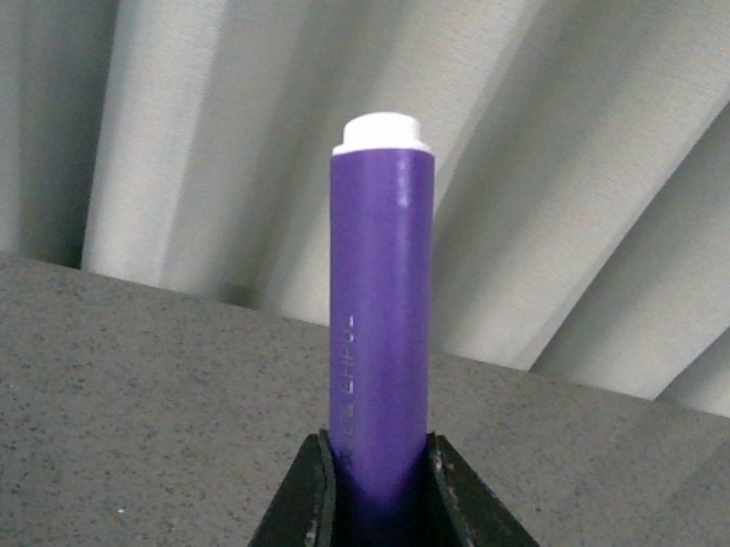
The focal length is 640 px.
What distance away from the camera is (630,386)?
0.51m

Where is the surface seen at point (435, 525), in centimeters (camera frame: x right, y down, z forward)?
(0.9, 3.3, 8.2)

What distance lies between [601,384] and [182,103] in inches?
14.98

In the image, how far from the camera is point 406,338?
3.51 inches

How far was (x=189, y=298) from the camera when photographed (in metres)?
0.39

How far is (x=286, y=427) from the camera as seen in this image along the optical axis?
0.33 metres

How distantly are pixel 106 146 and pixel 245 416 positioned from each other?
161 mm

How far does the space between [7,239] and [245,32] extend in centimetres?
18.3

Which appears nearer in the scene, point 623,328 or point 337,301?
point 337,301

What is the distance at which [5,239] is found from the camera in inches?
13.92

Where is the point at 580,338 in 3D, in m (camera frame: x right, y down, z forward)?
(0.162, 0.050, 0.492)

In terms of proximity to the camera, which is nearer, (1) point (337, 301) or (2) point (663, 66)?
(1) point (337, 301)

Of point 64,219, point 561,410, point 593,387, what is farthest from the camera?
point 593,387

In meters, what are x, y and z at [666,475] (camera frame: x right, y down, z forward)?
(0.209, 0.141, 0.449)

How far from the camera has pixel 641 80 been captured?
1.192 feet

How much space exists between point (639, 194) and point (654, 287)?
0.09 m

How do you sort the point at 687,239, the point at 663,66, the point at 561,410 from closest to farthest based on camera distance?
the point at 663,66 < the point at 687,239 < the point at 561,410

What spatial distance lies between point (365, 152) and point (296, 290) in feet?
1.08

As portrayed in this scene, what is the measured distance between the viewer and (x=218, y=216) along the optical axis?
0.37 meters

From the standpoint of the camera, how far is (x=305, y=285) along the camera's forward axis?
1.346ft

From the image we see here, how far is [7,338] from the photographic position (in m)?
0.30

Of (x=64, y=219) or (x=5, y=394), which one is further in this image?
(x=64, y=219)

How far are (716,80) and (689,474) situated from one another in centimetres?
27.1
